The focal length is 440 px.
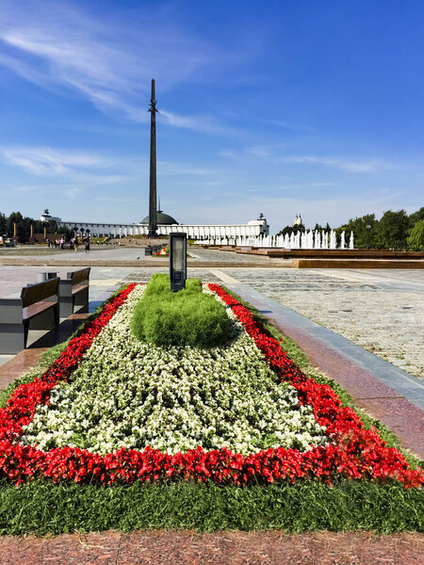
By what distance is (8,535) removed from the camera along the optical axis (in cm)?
229

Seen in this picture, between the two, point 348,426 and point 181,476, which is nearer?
point 181,476

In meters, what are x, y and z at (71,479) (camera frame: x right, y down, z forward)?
(-0.86, 1.21, 2.69)

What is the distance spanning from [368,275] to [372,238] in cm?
5169

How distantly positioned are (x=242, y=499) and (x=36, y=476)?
4.22 ft

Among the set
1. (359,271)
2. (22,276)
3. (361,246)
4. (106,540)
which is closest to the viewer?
(106,540)

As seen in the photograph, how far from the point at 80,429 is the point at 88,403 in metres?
0.47

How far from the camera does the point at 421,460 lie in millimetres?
2990

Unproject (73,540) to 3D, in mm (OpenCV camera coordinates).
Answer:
(-709, 1324, 2252)

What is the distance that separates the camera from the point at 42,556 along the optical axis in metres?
2.14

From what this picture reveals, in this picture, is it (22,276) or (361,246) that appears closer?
(22,276)

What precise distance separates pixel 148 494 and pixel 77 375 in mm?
2284

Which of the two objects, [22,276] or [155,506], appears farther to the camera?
[22,276]

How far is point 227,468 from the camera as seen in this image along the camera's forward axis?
2.76m

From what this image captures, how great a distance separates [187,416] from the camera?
3600mm

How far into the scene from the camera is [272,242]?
2677 inches

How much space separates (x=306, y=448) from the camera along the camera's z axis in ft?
10.1

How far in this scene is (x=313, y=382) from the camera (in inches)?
168

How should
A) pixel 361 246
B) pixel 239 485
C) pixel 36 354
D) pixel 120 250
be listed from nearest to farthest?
pixel 239 485 → pixel 36 354 → pixel 120 250 → pixel 361 246

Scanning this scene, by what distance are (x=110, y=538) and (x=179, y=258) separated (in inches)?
227

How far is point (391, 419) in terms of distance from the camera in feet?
12.1

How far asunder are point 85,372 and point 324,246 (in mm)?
67186

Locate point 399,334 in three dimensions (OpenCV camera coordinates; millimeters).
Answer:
(3061, 856, 7172)
